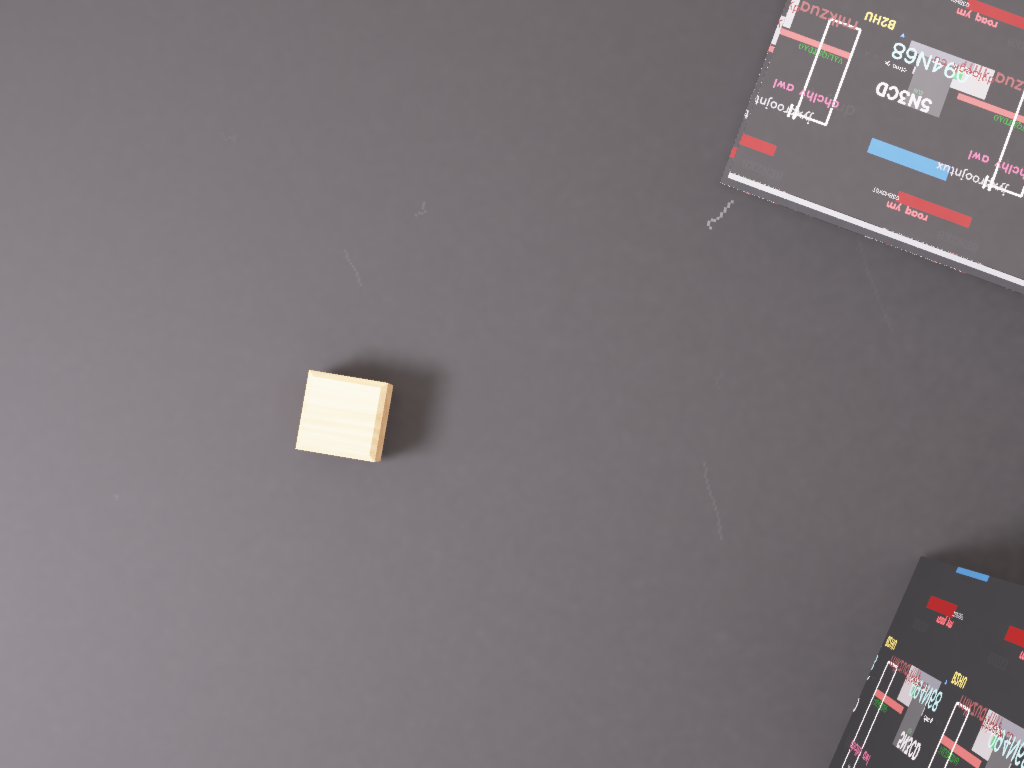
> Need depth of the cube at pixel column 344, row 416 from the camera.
15.1 inches.
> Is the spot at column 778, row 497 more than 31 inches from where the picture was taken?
No.
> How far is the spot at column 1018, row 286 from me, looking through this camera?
15.9 inches.
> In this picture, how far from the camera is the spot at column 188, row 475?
15.9 inches.
